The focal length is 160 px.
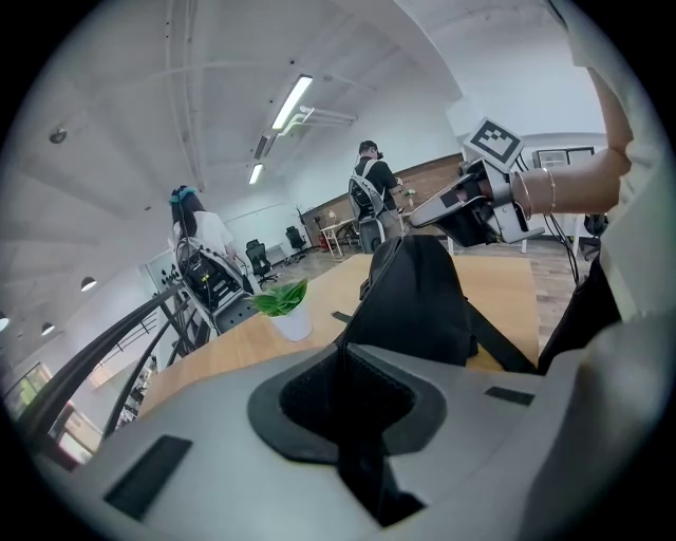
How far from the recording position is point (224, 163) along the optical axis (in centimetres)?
330.7

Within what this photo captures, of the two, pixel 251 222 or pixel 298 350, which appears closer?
pixel 298 350

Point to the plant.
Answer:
(283,308)

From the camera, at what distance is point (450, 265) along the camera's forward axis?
0.198 metres

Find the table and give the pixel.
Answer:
(507,286)

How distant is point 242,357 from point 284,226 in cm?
578.5

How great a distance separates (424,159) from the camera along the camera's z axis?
217.5 cm

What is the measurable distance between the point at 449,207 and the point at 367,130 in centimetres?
356.9

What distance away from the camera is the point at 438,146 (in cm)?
188.6

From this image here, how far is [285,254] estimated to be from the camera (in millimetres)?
5779

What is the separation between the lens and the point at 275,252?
5.589 meters

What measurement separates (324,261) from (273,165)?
3.556m

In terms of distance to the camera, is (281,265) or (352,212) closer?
(352,212)

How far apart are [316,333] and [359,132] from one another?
373.3 cm

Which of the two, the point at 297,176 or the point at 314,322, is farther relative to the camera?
the point at 297,176

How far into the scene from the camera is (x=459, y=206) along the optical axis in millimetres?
163

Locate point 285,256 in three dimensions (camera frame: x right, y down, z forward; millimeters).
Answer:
(-1975, -460, 5782)

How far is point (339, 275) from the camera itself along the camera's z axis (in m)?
0.713

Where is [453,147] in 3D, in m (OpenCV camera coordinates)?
(1.735, -1.829, 1.735)

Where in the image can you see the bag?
(417, 297)
